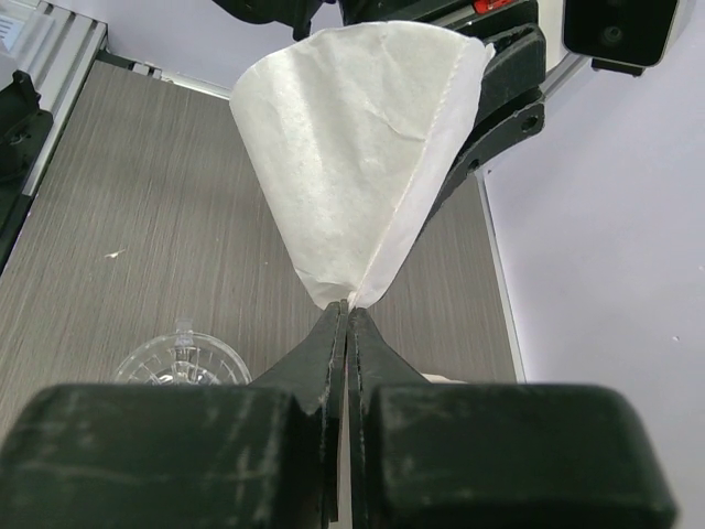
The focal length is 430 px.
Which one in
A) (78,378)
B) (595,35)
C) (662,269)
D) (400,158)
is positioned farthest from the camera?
(662,269)

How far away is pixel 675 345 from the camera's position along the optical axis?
510 mm

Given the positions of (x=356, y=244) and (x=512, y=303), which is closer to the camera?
(x=356, y=244)

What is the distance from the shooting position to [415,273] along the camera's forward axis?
2.305ft

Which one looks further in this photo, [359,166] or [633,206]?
[633,206]

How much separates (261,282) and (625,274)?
1.624 feet

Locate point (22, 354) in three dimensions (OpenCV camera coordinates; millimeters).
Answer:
(-341, 93, 439)

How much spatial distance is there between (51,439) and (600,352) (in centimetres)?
68.2

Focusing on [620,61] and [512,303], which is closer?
[620,61]

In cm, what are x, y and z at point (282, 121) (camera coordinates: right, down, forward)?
(-2.6, -5.1, 15.3)

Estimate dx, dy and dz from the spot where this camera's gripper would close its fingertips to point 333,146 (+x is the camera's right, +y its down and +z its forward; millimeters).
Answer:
(-5, -59, 1)

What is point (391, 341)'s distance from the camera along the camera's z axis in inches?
24.59

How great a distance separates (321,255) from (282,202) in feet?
0.080

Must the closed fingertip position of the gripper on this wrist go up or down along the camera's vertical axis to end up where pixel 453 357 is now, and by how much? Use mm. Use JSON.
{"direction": "down", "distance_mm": 124}

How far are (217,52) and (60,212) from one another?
38.0 cm

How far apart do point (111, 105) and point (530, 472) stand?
2.409 feet

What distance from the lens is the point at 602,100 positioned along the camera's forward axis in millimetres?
667

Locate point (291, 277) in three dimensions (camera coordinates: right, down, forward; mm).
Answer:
(-88, 19, 607)

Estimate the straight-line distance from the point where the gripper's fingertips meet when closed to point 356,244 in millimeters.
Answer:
25

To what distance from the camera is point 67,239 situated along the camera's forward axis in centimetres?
50.9

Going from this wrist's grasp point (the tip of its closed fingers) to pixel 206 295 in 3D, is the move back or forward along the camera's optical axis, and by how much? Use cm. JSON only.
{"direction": "forward", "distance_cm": 39.6}

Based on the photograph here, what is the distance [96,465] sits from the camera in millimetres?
31

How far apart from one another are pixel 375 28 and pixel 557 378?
0.647 meters

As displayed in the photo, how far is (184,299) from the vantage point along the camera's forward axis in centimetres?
53.2

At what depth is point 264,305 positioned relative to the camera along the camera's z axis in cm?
57.2

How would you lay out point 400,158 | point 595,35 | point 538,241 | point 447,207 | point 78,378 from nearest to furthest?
point 400,158
point 595,35
point 78,378
point 538,241
point 447,207

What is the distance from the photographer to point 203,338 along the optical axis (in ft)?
1.159
